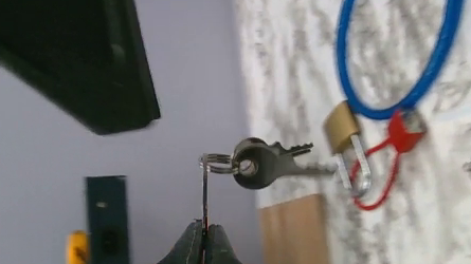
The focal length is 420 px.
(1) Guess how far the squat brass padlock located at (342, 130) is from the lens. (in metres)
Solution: 0.492 m.
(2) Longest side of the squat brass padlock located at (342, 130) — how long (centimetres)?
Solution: 11.0 cm.
